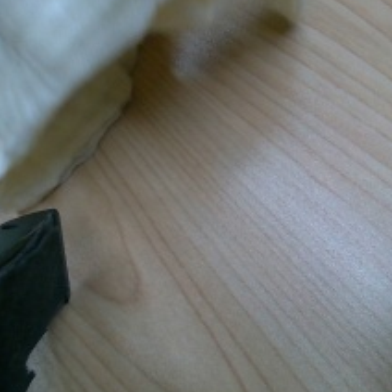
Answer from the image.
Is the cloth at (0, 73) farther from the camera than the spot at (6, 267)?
yep

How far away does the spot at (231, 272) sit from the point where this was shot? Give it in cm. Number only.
10

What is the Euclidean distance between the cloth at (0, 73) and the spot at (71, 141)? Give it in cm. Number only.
2

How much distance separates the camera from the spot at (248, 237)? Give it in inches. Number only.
4

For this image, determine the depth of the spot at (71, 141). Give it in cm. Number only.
11

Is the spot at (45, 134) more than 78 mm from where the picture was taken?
yep

